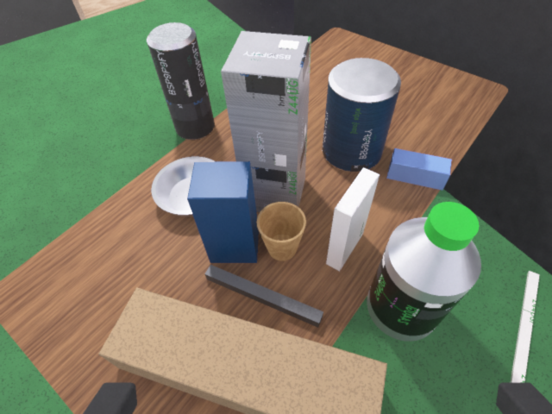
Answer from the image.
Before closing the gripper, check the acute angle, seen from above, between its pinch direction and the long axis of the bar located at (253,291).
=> 25 degrees
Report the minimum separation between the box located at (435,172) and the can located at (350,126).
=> 1.2 centimetres
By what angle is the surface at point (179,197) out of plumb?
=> 90 degrees
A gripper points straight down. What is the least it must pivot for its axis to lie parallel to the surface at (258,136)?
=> 0 degrees
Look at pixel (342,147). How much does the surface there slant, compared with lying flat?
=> 90 degrees
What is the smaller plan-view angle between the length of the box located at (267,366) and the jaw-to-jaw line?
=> 17 degrees
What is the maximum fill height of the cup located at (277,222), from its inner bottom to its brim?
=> 4.4 centimetres
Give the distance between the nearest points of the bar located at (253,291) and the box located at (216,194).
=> 0.8 centimetres
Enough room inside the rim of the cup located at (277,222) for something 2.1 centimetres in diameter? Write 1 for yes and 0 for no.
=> 1
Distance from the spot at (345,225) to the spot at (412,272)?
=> 7.2 centimetres
